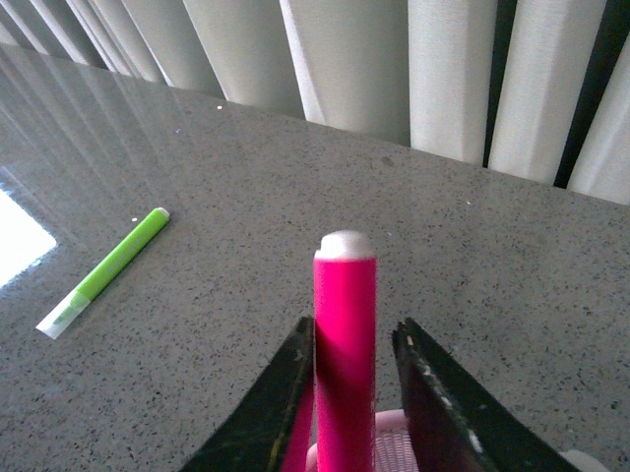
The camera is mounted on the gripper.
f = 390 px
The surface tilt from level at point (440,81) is 79 deg.
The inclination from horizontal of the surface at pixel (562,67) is 83 deg.
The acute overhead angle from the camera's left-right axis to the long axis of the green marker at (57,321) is 58 deg.
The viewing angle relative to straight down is 45 deg.
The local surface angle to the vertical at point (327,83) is 9 deg.
